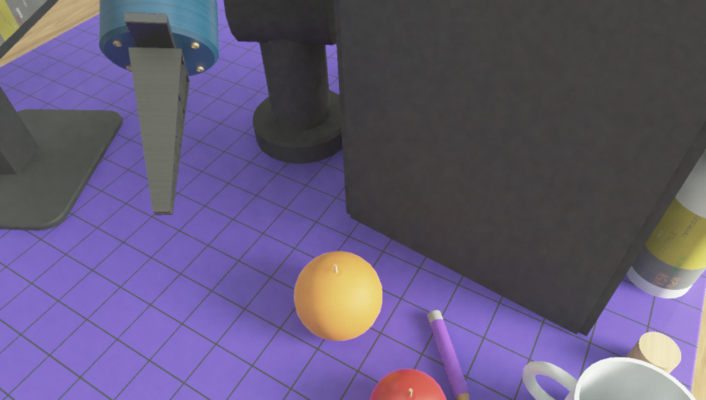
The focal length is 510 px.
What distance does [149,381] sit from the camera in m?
0.462

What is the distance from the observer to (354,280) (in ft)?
1.453

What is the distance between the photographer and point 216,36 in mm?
329

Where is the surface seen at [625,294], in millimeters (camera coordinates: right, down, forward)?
(274, 95, 509)

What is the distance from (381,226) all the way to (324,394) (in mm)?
191

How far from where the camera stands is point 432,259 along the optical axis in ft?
1.786

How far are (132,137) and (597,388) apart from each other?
630 mm

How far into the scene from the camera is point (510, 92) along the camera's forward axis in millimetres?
360

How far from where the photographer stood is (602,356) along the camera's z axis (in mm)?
466

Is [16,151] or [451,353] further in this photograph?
[16,151]

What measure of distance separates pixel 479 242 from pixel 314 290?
16.4 cm

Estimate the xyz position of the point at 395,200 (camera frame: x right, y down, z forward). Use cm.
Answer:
(4.4, 0.0, 51.8)

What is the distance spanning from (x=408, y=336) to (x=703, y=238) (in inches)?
10.73

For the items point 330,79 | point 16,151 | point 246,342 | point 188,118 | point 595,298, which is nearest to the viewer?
point 595,298

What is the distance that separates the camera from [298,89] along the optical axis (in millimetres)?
601

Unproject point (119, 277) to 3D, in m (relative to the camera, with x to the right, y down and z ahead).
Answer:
(-0.250, 0.082, 0.542)

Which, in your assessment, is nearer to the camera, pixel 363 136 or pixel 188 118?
pixel 363 136

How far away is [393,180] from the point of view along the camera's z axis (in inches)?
19.67

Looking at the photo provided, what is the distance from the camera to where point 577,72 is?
32.2cm

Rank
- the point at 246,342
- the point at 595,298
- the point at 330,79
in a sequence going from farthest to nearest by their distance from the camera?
1. the point at 330,79
2. the point at 246,342
3. the point at 595,298

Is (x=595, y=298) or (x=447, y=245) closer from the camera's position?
(x=595, y=298)

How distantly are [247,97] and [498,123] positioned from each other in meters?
0.470

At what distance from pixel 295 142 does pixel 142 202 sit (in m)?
0.199
